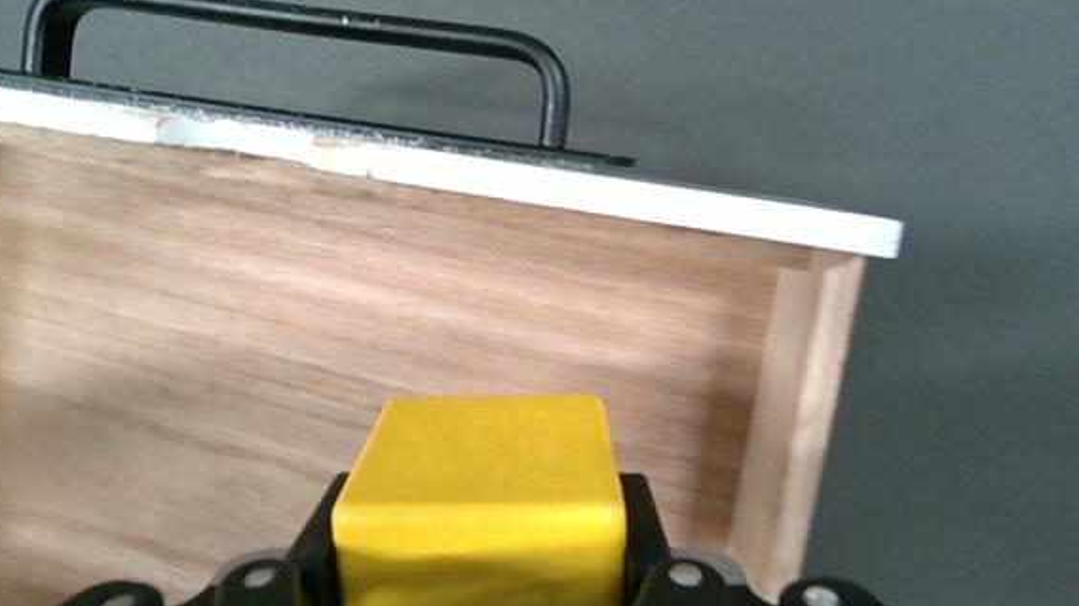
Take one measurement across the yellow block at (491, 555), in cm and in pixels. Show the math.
Actual size ≈ 4.6 cm
Edges: (337, 555), (622, 555)
Size in the image = 622 − 337 = 285 px
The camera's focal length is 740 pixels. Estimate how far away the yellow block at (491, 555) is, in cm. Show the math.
Depth = focal length × actual size ÷ size in the image = 740 × 4.6 ÷ 285 = 11.9 cm
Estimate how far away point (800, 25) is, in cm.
32.3
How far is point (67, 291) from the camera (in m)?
0.26
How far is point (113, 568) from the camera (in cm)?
28.0
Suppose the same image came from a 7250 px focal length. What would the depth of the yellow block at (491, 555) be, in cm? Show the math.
Depth = focal length × actual size ÷ size in the image = 7250 × 4.6 ÷ 285 = 117.0 cm
